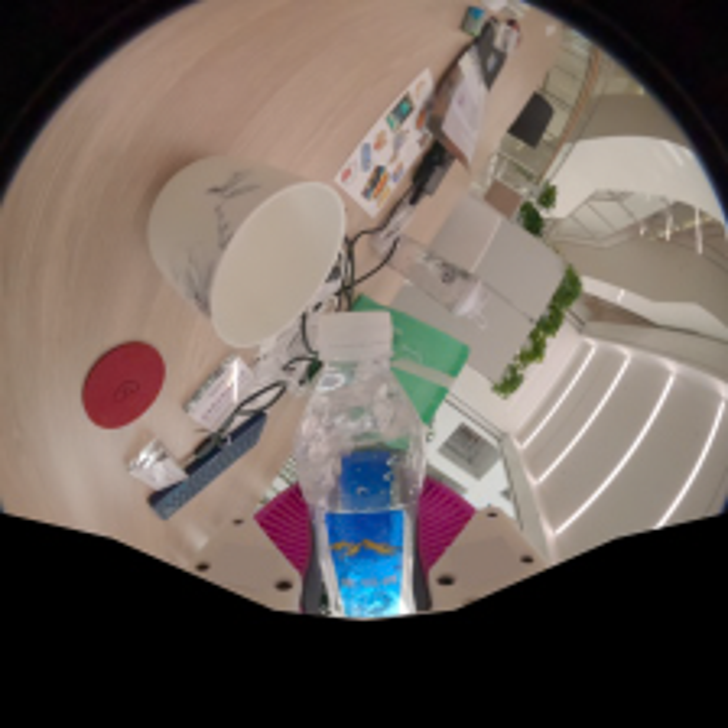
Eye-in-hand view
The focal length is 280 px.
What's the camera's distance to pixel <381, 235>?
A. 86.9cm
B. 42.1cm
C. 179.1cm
B
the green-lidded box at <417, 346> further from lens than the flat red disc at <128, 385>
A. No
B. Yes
B
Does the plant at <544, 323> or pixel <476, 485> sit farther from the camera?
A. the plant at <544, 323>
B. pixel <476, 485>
B
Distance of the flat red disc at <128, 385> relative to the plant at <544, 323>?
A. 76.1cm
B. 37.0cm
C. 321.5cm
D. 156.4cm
C
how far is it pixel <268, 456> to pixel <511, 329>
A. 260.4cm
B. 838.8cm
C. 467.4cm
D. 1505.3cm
A
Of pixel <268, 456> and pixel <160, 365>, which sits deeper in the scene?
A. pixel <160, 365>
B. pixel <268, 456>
B
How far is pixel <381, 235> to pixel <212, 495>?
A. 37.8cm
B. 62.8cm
B
